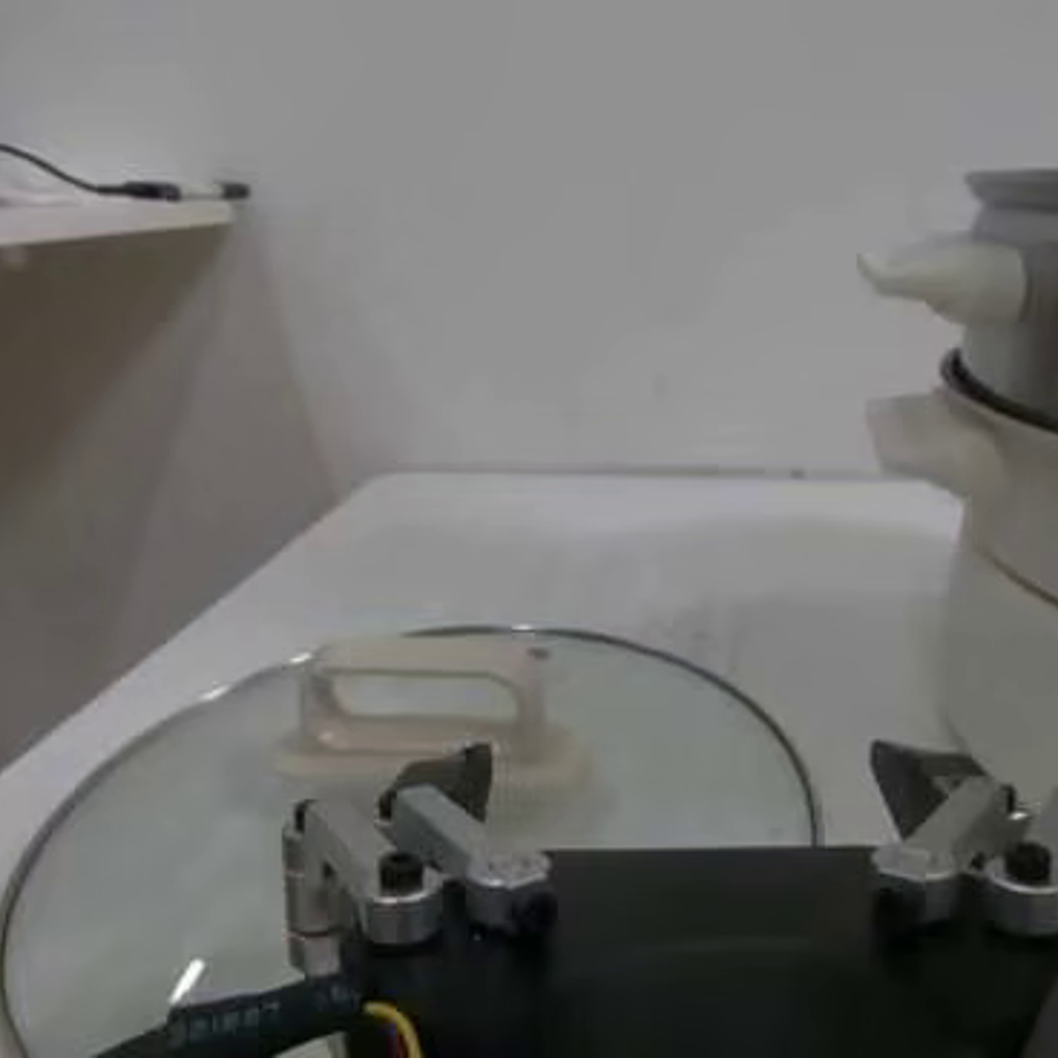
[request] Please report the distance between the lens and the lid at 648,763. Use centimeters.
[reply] 38.2 cm
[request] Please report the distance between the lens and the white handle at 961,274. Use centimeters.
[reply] 30.6 cm
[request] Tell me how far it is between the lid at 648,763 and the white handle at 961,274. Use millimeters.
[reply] 217 mm
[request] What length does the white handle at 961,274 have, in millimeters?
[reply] 51 mm
